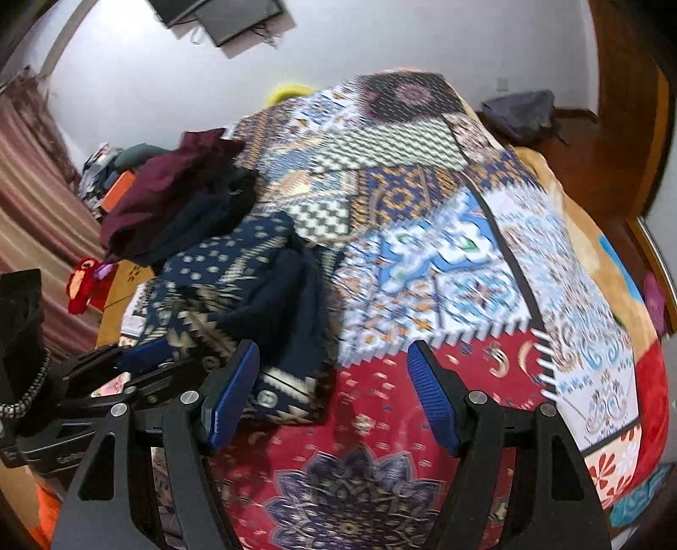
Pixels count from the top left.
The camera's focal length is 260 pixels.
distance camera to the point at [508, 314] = 0.145 metres
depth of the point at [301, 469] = 0.141 metres
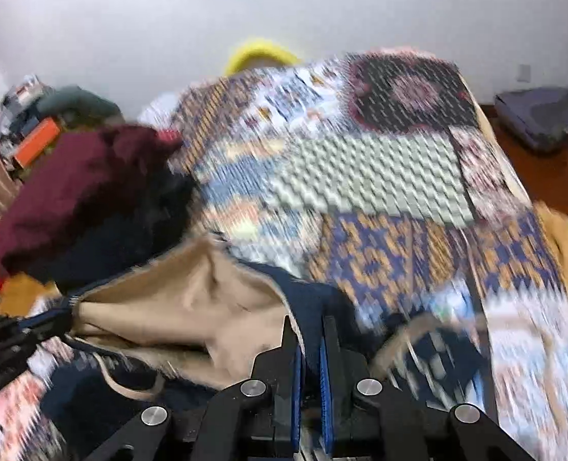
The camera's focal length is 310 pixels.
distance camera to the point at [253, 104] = 0.583 metres
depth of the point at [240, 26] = 1.142 metres
